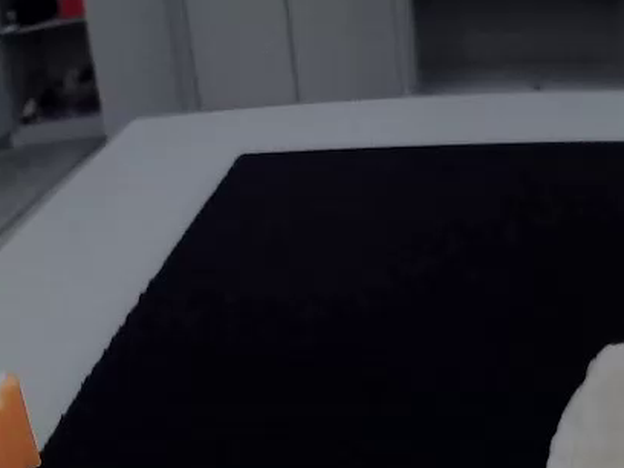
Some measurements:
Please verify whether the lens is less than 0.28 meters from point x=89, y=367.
no
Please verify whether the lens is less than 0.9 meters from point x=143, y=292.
yes
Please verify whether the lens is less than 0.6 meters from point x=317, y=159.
no
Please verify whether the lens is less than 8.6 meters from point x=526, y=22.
yes
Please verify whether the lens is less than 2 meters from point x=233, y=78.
no
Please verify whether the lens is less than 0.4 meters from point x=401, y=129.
no
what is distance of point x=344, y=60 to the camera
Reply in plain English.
It's 3.506 meters away.
